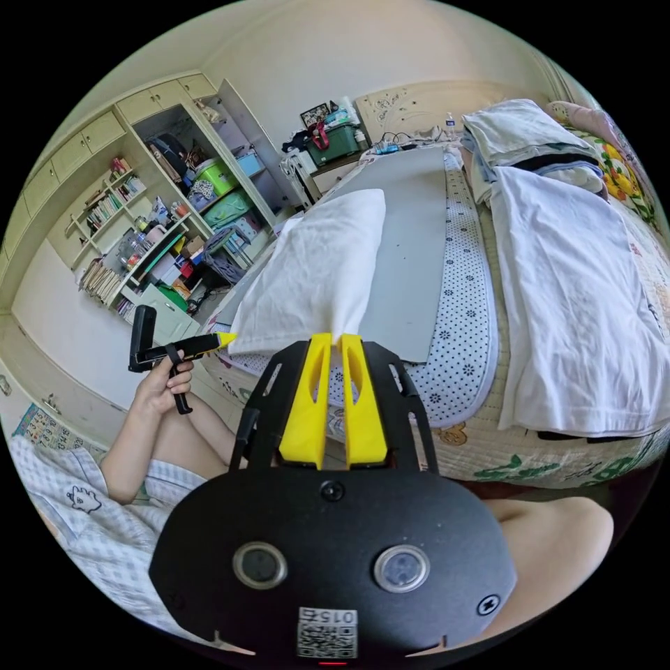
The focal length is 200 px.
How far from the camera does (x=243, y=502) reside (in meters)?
0.04

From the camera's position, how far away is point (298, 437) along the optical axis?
0.07 meters

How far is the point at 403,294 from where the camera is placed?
0.26m

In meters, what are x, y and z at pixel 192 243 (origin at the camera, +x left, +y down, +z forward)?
(1.660, -1.154, 1.731)

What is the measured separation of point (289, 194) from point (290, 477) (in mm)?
3423

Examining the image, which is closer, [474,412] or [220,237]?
[474,412]

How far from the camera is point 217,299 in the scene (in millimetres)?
2160

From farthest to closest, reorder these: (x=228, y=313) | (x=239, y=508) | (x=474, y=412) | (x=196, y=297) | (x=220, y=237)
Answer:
(x=196, y=297) → (x=220, y=237) → (x=228, y=313) → (x=474, y=412) → (x=239, y=508)

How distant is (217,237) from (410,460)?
6.903 ft

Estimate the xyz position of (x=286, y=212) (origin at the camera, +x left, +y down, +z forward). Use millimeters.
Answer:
(794, -2038, 2620)

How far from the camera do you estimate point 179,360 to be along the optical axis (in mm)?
287

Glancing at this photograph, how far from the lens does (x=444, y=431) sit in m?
0.20

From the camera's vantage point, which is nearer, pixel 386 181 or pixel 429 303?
pixel 429 303

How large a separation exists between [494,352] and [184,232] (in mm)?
2693

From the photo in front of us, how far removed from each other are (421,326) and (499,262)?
184 mm

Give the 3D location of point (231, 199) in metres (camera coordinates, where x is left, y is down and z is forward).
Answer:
(1.334, -1.808, 1.887)

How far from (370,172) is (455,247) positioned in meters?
1.00

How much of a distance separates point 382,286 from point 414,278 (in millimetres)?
51

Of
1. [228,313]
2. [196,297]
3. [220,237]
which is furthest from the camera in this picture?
[196,297]

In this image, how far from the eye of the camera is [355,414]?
0.07m

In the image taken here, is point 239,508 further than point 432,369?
No

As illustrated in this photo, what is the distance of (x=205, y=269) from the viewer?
2069 millimetres

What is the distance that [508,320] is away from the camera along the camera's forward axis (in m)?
0.19
